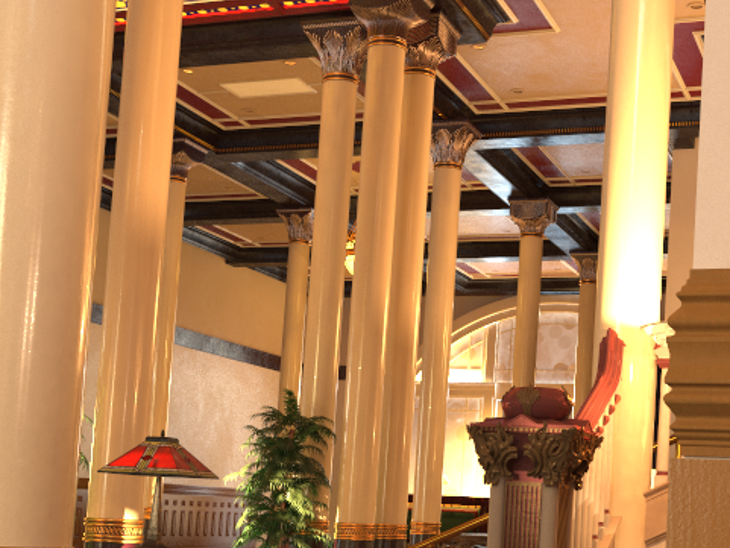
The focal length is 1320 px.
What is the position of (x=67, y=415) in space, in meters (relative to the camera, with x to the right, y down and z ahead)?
(-0.77, 0.37, 3.47)

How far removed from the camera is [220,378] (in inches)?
1065

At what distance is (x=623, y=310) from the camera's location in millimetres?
7106

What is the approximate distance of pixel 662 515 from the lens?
6928 millimetres

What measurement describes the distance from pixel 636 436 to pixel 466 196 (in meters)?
14.5

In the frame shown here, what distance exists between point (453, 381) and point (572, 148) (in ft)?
38.2

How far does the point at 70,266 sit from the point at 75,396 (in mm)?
344

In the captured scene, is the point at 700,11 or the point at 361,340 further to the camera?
the point at 700,11

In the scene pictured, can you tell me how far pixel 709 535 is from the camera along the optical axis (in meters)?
1.34

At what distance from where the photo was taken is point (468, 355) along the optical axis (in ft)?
97.0

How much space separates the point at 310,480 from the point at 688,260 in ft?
21.7

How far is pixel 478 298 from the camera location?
29.8m

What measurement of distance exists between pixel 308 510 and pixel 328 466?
103 cm

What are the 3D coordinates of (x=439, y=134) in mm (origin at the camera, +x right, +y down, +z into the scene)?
(918, -1710, 16653)

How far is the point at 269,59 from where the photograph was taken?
1482cm

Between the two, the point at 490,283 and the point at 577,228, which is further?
the point at 490,283

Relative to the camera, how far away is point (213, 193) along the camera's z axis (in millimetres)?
22521

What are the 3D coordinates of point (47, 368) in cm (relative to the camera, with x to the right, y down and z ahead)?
(-82, 25, 344)

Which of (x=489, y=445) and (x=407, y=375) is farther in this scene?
(x=407, y=375)

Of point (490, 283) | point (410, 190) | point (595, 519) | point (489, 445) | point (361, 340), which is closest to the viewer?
point (489, 445)

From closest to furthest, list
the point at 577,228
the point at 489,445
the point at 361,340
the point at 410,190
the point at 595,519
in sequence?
1. the point at 489,445
2. the point at 595,519
3. the point at 361,340
4. the point at 410,190
5. the point at 577,228

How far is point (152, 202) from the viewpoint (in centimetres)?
848

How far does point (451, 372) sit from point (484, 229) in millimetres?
6239
